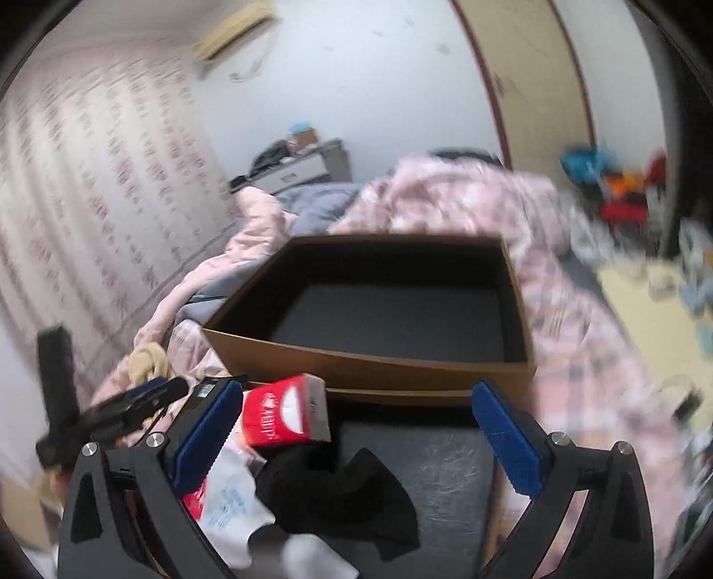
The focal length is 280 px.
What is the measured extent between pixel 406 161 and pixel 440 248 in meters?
0.329

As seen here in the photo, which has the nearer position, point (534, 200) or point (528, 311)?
point (528, 311)

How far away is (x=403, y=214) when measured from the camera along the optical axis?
0.487 m

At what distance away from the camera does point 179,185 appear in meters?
1.480

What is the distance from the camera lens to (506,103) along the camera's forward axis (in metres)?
1.352

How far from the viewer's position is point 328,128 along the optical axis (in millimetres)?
1818

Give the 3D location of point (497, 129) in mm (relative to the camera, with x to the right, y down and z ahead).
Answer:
(1040, -1278, 1501)

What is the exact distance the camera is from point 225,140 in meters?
1.986

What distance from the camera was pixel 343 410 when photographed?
0.714 feet

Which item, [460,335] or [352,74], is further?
[352,74]

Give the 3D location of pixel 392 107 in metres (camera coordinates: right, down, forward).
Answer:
(0.278, -1.445, 1.617)

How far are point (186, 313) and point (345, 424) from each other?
0.461m

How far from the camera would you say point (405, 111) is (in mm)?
1616

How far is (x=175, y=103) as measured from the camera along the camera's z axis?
131.4 centimetres

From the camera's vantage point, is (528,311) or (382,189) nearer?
(528,311)

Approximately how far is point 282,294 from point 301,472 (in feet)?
0.915

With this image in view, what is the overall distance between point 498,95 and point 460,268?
1977mm
